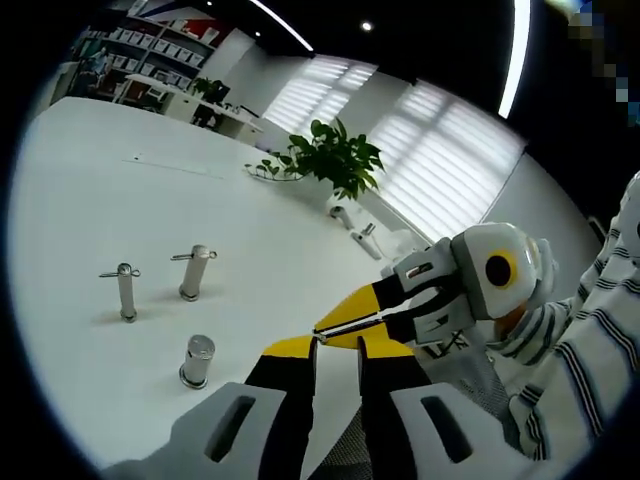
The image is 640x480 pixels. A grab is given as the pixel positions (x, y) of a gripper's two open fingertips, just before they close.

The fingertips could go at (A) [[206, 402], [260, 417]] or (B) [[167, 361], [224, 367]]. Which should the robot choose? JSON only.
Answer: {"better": "B", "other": "misses"}

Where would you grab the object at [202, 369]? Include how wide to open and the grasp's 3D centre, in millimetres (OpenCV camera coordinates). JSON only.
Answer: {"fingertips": [[172, 349], [221, 374]], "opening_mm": 43, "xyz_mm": [-104, 90, 117]}

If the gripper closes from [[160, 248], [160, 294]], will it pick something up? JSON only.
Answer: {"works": false, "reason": "misses"}

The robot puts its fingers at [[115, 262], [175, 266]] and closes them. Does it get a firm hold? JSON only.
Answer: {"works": false, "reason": "finger_hits_object"}

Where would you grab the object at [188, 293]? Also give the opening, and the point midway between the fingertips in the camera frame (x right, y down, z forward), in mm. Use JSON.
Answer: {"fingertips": [[158, 270], [221, 272]], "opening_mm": 74, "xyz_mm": [-146, 28, 180]}

